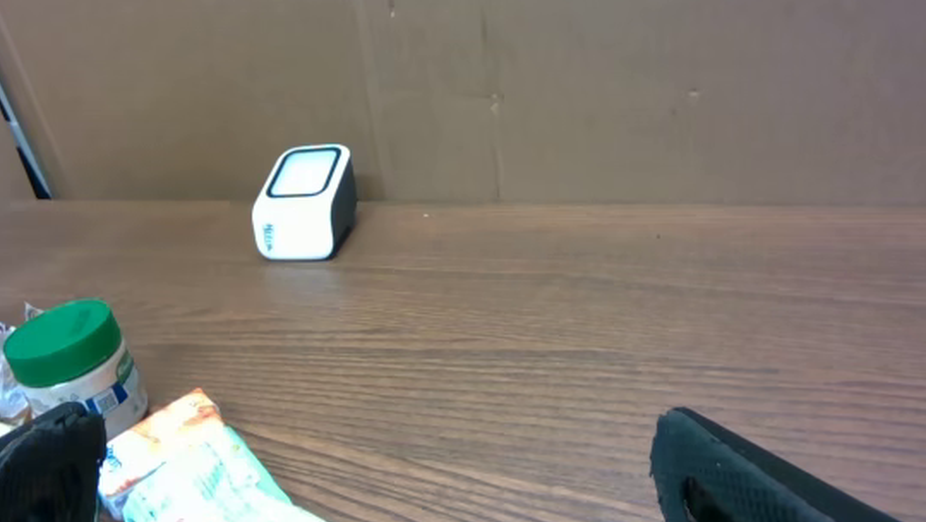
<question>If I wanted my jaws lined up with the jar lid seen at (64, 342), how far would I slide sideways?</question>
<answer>Left: 204 mm.</answer>
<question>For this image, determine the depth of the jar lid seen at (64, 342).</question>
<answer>345 mm.</answer>
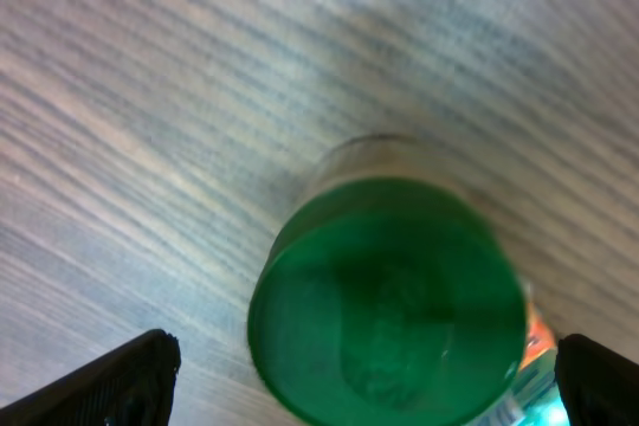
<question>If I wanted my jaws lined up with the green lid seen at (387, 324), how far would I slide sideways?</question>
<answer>Right: 3 mm.</answer>
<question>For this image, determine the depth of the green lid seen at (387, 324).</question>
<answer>79 mm.</answer>
